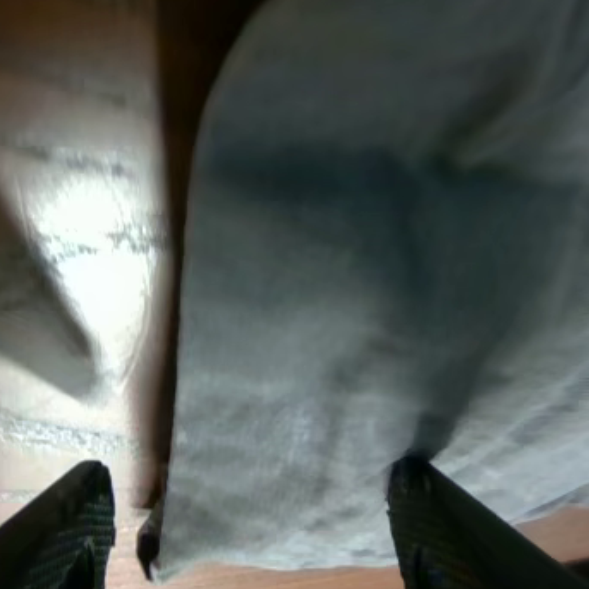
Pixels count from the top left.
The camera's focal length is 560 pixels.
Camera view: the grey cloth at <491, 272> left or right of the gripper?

Hmm, right.

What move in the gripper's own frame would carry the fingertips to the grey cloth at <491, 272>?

It's 1.7 inches right, 1.3 inches up and 0.7 inches forward.

